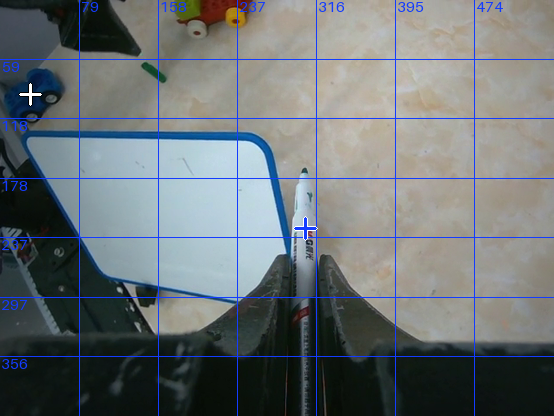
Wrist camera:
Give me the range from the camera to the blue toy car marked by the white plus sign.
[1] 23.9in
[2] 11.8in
[1] 23.9in
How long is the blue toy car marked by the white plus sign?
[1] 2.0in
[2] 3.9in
[2] 3.9in
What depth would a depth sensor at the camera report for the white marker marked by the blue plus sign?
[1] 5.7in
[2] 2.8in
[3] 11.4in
[1] 5.7in
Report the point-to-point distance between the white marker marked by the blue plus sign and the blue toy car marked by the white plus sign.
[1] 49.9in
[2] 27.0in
[2] 27.0in
